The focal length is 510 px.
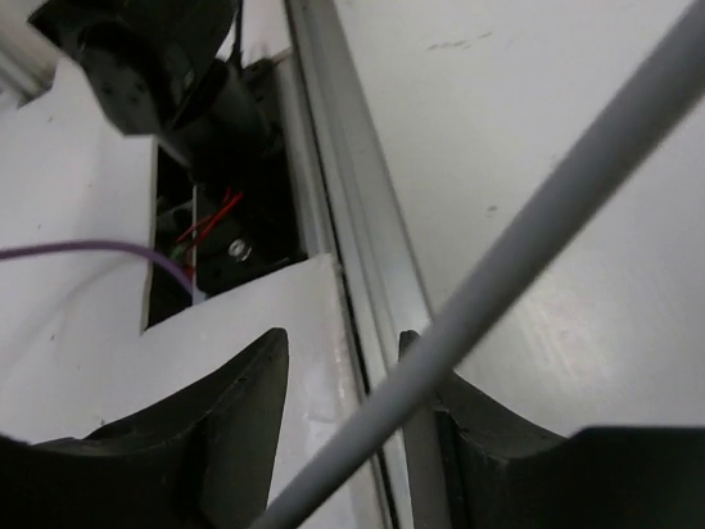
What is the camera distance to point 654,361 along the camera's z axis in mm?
191

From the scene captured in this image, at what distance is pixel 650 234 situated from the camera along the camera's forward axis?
0.712 ft

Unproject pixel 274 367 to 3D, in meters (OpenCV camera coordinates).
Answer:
(-0.019, 0.025, 0.122)

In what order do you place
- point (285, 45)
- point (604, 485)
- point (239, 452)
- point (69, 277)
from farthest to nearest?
point (285, 45)
point (69, 277)
point (239, 452)
point (604, 485)

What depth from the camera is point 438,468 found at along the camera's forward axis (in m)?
0.068

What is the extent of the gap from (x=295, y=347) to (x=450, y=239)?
9.5cm

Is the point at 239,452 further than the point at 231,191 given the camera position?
No

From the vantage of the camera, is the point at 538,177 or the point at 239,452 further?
the point at 538,177

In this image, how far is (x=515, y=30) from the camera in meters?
0.317

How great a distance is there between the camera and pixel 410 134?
30.6cm

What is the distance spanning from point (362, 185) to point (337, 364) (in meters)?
0.115

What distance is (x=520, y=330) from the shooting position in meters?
0.218

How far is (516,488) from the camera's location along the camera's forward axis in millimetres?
44

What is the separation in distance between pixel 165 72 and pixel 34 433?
22.5cm

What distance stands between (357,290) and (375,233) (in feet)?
0.120

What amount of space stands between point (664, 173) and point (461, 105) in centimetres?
11.9

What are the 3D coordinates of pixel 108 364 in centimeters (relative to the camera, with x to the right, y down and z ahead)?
(-14.7, 6.0, 30.3)

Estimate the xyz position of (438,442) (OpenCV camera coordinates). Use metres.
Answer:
(0.013, 0.026, 0.073)

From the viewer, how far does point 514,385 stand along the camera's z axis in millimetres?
207

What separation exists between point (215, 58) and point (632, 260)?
0.242 m

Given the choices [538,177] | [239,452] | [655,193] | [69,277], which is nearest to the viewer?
[239,452]

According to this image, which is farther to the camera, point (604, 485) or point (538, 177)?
point (538, 177)

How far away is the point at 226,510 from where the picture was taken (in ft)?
0.266
